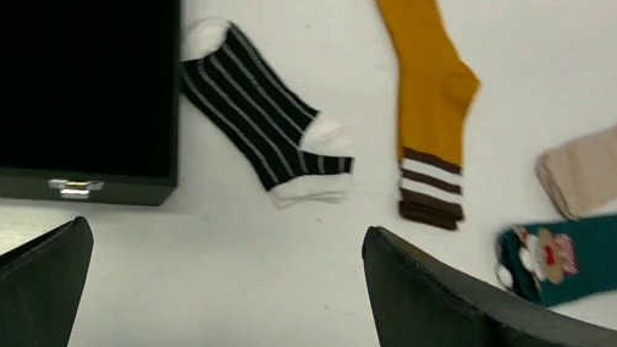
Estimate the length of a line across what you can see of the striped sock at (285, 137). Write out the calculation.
Actual size ~ 17.7 cm
Endpoints: (210, 47), (336, 199)
Size in pixels = sqrt((336 - 210)**2 + (199 - 47)**2) = 197 px
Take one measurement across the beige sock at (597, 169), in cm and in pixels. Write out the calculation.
Actual size ~ 8.0 cm
Endpoints: (583, 137), (611, 200)
Size in pixels = sqrt((611 - 583)**2 + (200 - 137)**2) = 69 px
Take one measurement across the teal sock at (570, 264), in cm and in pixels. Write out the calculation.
Actual size ~ 8.3 cm
Endpoints: (565, 222), (575, 299)
Size in pixels = sqrt((575 - 565)**2 + (299 - 222)**2) = 78 px
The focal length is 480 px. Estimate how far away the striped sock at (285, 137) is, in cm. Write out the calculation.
Distance from the camera = focal length * actual size / size in pixels = 480 * 17.7 / 197 = 43.1 cm
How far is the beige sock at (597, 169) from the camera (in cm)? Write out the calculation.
Distance from the camera = focal length * actual size / size in pixels = 480 * 8.0 / 69 = 55.7 cm
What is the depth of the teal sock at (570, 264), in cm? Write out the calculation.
Distance from the camera = focal length * actual size / size in pixels = 480 * 8.3 / 78 = 51.1 cm
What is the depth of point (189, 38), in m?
0.420
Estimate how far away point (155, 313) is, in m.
0.366
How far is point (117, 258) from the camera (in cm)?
36.6
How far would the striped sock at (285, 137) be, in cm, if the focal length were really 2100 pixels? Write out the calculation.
Distance from the camera = focal length * actual size / size in pixels = 2100 * 17.7 / 197 = 188.7 cm
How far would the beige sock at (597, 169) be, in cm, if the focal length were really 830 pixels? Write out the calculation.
Distance from the camera = focal length * actual size / size in pixels = 830 * 8.0 / 69 = 96.2 cm
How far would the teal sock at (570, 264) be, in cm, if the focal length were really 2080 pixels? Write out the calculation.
Distance from the camera = focal length * actual size / size in pixels = 2080 * 8.3 / 78 = 221.3 cm
